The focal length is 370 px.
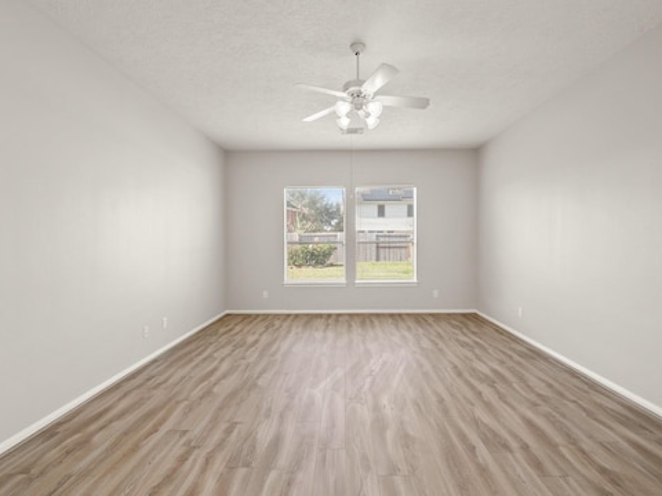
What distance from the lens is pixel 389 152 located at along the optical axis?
640 centimetres

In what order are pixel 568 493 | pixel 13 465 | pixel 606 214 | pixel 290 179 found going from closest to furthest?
pixel 568 493, pixel 13 465, pixel 606 214, pixel 290 179

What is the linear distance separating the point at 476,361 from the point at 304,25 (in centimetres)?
345

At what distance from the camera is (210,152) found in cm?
580

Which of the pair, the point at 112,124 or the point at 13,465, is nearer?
the point at 13,465

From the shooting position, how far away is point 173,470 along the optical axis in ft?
6.79

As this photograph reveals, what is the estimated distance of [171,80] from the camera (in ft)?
12.1

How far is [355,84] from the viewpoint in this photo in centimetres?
297

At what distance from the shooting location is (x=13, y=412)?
2.39 meters

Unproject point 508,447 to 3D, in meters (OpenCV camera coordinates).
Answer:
(1.08, 1.21, 2.21)

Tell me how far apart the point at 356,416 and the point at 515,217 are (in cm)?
366

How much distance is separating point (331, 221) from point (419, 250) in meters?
1.63

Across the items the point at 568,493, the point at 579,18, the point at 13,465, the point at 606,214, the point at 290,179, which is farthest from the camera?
the point at 290,179

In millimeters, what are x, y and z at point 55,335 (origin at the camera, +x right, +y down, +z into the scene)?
(-1945, 622, 2741)

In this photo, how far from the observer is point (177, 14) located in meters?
2.64

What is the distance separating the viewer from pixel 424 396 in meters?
2.98

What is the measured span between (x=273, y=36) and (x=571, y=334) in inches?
152

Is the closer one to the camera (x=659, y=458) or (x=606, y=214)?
(x=659, y=458)

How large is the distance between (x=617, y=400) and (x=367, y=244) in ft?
13.9

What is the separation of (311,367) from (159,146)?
2.93 meters

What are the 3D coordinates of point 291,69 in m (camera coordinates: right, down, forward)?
(-0.35, -1.61, 3.39)

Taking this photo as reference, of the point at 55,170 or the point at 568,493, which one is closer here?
the point at 568,493

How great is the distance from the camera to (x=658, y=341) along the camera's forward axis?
261 cm
